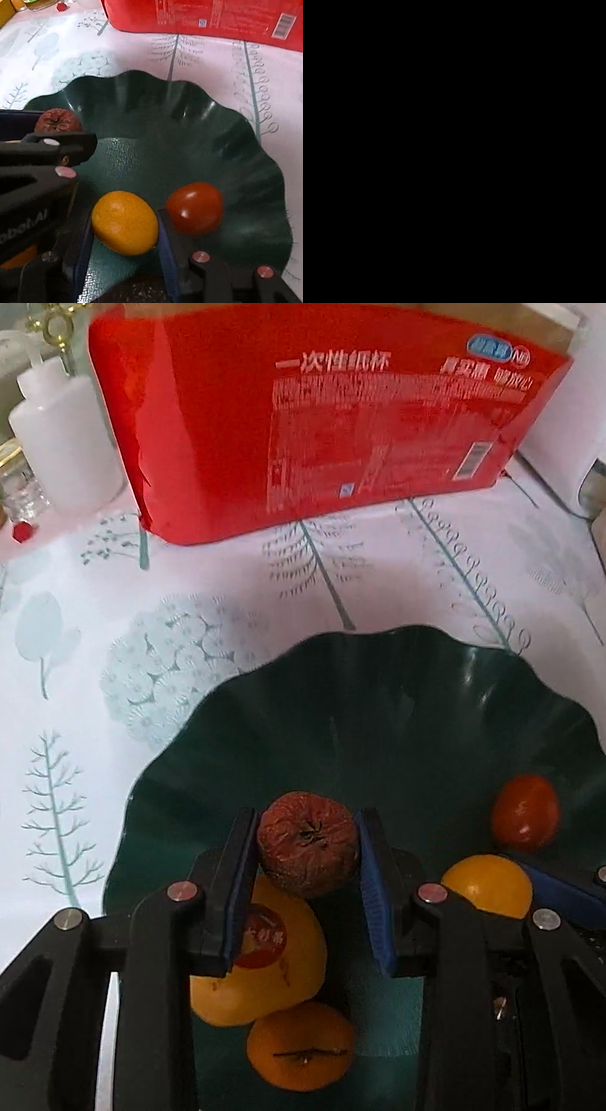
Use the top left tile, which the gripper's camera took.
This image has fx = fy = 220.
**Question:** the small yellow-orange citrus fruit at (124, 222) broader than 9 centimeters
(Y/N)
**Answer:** N

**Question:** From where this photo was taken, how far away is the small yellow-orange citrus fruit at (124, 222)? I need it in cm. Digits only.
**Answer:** 10.4

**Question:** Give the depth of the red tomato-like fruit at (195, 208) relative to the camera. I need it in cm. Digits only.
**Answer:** 11.7

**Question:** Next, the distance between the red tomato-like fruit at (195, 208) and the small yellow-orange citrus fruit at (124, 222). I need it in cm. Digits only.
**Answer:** 4.2

